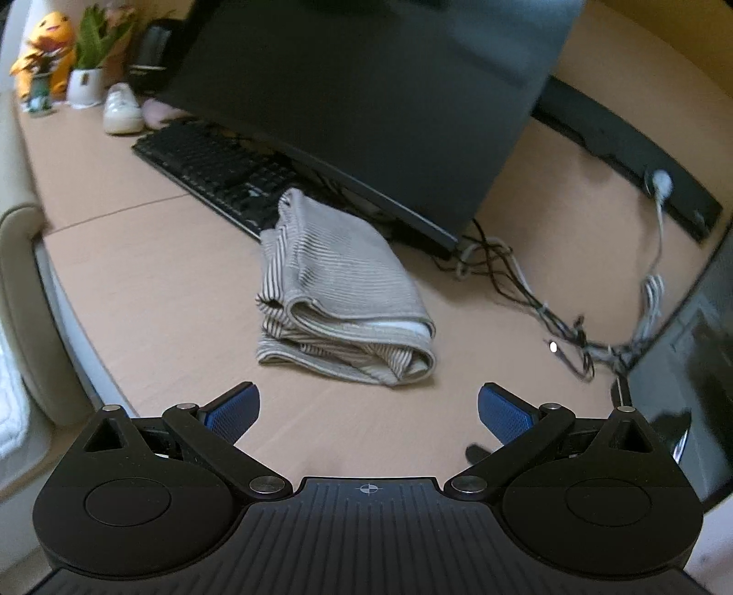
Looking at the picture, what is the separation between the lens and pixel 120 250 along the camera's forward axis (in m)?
0.31

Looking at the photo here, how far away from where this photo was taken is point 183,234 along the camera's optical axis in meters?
0.36

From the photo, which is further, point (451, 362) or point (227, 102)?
point (227, 102)

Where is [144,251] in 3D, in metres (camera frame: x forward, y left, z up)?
(0.320, 0.232, 0.065)

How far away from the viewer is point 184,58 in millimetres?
499

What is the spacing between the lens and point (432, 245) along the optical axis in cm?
54.3

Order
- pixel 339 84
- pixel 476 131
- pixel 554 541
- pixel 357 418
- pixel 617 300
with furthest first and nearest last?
pixel 617 300
pixel 339 84
pixel 476 131
pixel 357 418
pixel 554 541

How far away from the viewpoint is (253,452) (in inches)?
8.37

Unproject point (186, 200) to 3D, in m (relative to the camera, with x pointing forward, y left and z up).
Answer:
(0.419, 0.238, 0.153)

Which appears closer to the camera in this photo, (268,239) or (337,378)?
(337,378)

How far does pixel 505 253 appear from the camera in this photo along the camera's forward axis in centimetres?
48.9

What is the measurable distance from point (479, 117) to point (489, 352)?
0.894 ft

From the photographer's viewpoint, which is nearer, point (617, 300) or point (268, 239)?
point (268, 239)

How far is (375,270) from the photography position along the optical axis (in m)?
0.31

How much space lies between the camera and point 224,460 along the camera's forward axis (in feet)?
0.23

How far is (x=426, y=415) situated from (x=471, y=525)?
0.808ft

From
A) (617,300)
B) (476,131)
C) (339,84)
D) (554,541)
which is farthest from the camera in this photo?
(617,300)

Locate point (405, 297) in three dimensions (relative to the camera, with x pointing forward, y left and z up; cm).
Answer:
(30.2, -3.9, 1.3)

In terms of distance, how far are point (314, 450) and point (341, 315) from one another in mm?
101

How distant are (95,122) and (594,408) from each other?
114.1 cm

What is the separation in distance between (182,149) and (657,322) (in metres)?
0.82

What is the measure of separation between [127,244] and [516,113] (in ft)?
1.46

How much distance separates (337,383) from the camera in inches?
11.19
